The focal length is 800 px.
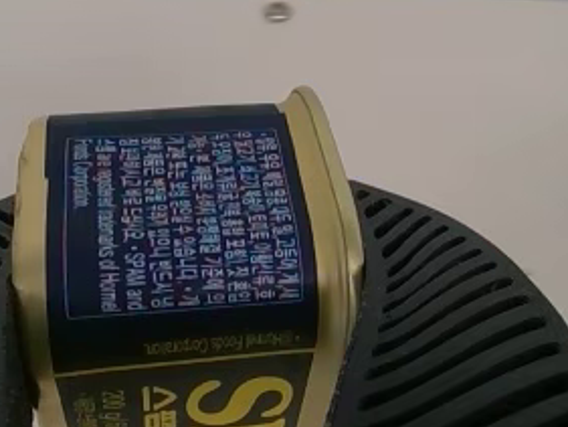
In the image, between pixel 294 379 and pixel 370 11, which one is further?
pixel 370 11

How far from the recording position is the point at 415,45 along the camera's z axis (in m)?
0.421

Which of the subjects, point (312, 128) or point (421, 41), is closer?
point (312, 128)

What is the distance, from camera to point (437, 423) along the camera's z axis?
0.079 metres

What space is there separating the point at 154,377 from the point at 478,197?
29.0cm

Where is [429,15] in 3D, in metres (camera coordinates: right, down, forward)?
(0.078, -0.107, 0.431)

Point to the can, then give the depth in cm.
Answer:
(188,229), 10.8 cm

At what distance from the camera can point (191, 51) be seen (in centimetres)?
42.4

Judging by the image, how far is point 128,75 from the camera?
418 millimetres

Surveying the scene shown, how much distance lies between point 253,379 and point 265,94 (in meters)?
0.310

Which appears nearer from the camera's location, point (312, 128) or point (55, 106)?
point (312, 128)

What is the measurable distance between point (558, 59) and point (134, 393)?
361mm

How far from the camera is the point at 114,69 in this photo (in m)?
0.420

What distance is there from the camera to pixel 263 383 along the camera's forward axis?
0.365 feet

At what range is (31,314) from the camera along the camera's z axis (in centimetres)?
9.9

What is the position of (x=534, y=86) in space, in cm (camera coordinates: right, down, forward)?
(12.6, -6.4, 40.5)

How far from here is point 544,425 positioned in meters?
0.079

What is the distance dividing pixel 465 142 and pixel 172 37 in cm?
16.6
